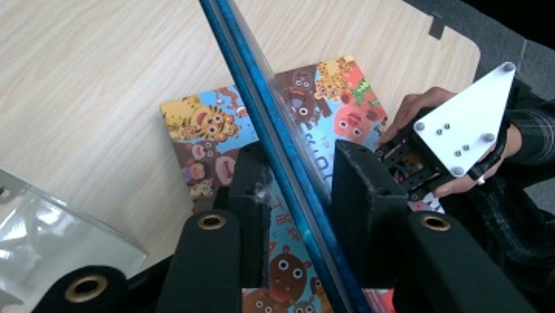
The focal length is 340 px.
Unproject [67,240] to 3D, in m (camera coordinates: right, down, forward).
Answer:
(-0.204, 0.082, 0.324)

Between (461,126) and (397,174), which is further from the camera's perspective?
(397,174)

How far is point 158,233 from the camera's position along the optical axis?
0.346 metres

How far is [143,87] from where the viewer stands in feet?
1.310

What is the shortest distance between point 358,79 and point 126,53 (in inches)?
11.66

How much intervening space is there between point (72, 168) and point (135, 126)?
0.256 ft

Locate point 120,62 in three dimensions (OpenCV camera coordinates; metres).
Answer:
(-0.192, -0.115, 0.404)

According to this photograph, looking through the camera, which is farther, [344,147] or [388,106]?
[388,106]

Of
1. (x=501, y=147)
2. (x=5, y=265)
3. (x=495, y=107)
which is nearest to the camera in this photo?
(x=495, y=107)

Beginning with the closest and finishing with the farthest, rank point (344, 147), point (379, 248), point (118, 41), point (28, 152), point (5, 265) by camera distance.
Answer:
point (379, 248) < point (344, 147) < point (5, 265) < point (28, 152) < point (118, 41)

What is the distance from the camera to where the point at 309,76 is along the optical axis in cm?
42.2

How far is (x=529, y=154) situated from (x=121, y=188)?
0.446 meters

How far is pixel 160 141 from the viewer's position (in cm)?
38.1

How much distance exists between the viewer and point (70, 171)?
0.349m

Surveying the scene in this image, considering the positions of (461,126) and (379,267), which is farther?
(461,126)

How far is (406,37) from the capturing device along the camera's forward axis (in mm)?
524

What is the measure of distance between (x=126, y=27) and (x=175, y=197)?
236 mm

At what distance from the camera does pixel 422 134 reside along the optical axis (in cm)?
27.0

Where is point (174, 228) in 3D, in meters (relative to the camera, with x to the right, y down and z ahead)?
(-0.107, 0.075, 0.351)

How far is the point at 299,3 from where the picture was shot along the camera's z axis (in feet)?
1.649

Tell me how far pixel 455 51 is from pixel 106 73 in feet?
1.683

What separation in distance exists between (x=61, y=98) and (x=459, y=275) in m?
0.428

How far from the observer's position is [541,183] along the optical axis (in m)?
1.363
